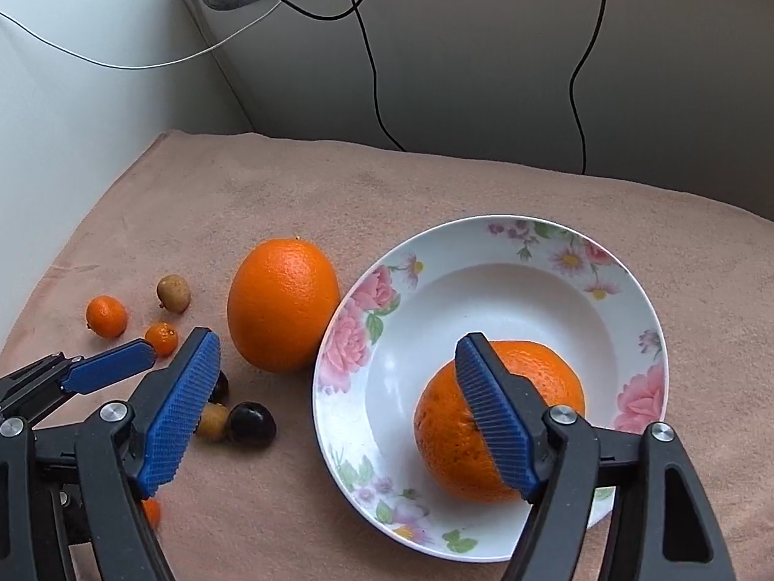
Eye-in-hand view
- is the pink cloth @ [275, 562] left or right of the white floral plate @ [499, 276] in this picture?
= left
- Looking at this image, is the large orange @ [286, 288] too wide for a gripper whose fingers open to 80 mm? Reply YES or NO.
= NO
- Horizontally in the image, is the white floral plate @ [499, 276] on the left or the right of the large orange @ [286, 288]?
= right
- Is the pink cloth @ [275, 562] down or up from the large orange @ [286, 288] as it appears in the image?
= down
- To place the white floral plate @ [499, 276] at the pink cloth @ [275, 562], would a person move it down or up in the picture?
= down
